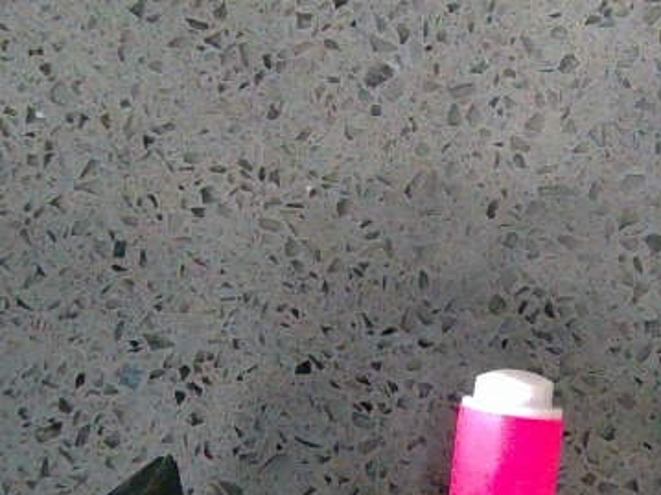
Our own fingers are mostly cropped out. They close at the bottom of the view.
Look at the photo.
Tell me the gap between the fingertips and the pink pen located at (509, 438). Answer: Roughly 0.008 metres.
